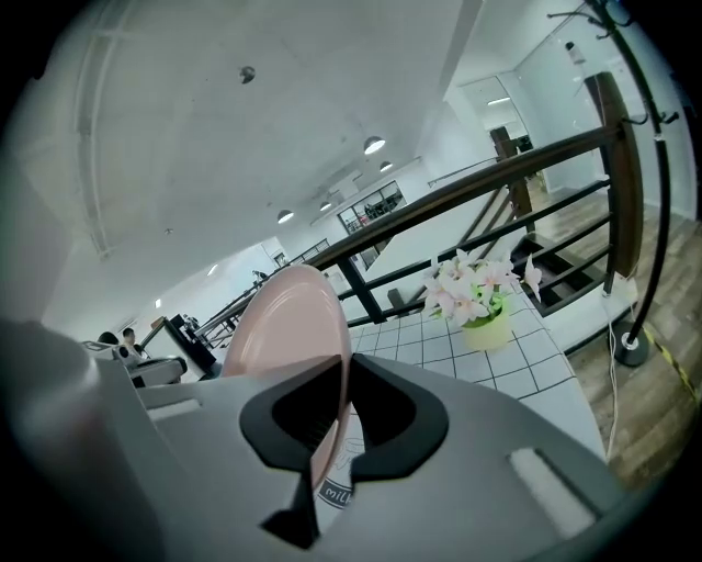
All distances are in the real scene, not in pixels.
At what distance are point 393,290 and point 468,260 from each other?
2.106m

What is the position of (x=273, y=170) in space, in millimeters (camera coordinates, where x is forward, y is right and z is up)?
(3660, -2047, 2688)

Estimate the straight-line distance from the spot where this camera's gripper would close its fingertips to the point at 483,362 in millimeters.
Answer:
312

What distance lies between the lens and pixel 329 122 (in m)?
2.895

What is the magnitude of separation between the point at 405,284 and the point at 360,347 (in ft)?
6.359

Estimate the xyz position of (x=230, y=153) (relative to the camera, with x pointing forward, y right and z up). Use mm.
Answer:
(2343, -2354, 2343)

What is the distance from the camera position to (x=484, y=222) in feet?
5.213

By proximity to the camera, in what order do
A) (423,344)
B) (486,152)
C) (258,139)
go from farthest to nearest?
(258,139), (486,152), (423,344)

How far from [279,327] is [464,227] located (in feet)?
7.014

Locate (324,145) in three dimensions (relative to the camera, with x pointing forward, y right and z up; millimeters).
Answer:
(3651, -738, 3355)

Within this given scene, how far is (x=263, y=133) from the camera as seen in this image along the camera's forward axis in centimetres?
238.7

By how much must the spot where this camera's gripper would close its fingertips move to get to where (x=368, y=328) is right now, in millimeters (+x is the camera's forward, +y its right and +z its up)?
(447, 61, -136)

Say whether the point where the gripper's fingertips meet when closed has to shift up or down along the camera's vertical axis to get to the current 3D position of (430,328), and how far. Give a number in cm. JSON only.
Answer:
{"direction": "down", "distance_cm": 9.2}

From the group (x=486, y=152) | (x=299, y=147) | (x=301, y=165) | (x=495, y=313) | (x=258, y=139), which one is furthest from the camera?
(x=301, y=165)

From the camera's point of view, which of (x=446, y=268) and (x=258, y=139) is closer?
(x=446, y=268)

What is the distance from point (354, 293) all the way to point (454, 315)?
0.558 m

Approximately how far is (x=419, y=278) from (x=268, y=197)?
198.29 inches

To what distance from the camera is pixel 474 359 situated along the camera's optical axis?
0.261m

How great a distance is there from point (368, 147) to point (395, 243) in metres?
2.456

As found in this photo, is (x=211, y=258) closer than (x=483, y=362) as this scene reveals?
No

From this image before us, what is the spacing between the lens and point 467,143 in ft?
6.617

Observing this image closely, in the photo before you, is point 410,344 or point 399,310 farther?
point 399,310

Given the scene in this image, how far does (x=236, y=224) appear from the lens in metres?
3.981

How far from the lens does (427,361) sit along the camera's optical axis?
1.064 feet

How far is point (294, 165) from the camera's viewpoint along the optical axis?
12.809 ft

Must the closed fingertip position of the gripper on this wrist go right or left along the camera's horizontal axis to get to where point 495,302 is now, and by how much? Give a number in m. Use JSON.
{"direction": "right", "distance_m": 0.226}

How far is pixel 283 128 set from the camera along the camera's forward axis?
8.350ft
